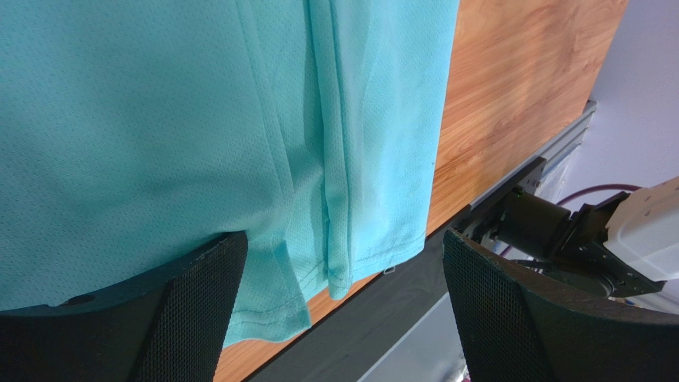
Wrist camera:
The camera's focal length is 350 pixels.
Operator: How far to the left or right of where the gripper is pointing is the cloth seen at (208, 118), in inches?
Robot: left: 1.8
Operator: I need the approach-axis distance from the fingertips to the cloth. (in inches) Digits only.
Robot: 0.5
